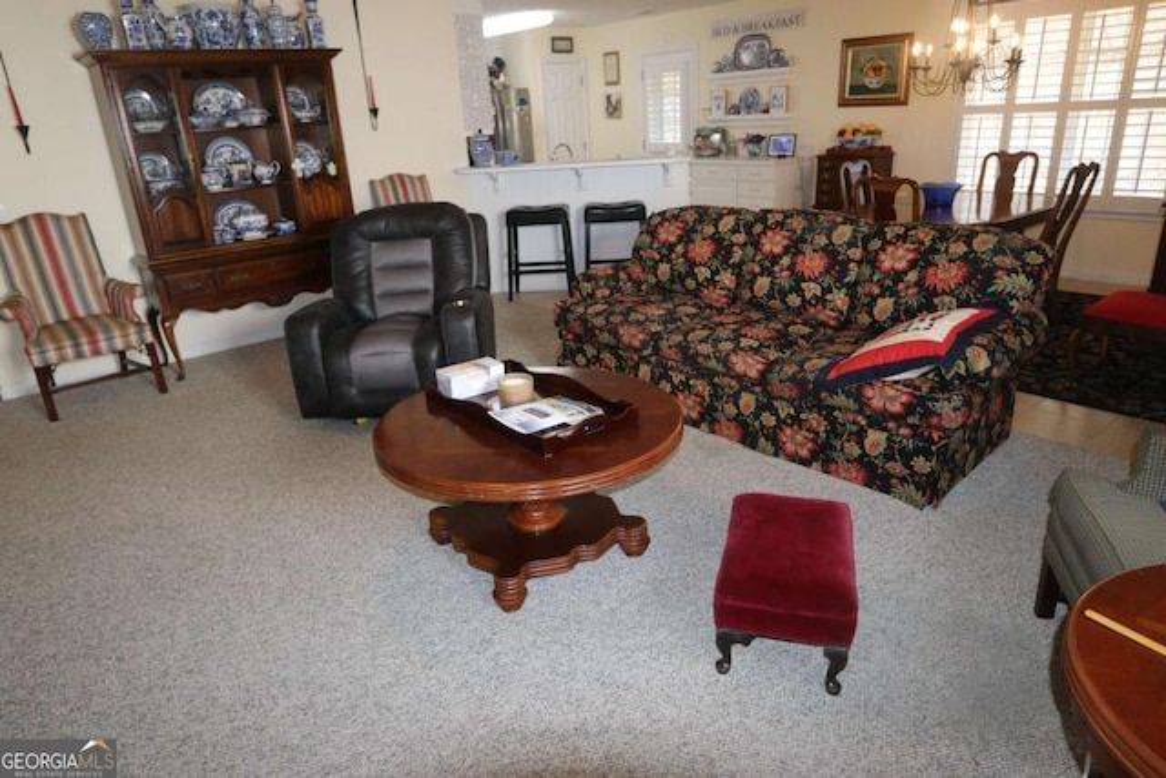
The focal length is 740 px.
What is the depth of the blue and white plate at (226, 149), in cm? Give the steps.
Edges: (204, 159), (252, 154)
Physical size ≈ 31.7 cm
Size in the image = sqrt((252 - 204)^2 + (159 - 154)^2) = 48 px
Distance from the camera = focal length * physical size / size in the image = 740 * 31.7 / 48 = 488.7 cm
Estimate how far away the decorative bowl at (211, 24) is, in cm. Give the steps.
Edges: (184, 16), (236, 16)
Physical size ≈ 31.6 cm
Size in the image = 236 - 184 = 52 px
Distance from the camera = focal length * physical size / size in the image = 740 * 31.6 / 52 = 449.7 cm
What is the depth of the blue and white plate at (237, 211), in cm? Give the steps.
Edges: (214, 223), (254, 204)
Physical size ≈ 28.8 cm
Size in the image = sqrt((254 - 214)^2 + (223 - 204)^2) = 44 px
Distance from the camera = focal length * physical size / size in the image = 740 * 28.8 / 44 = 484.4 cm
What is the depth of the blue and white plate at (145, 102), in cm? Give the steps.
Edges: (125, 103), (163, 103)
Physical size ≈ 23.2 cm
Size in the image = 163 - 125 = 38 px
Distance from the camera = focal length * physical size / size in the image = 740 * 23.2 / 38 = 451.8 cm
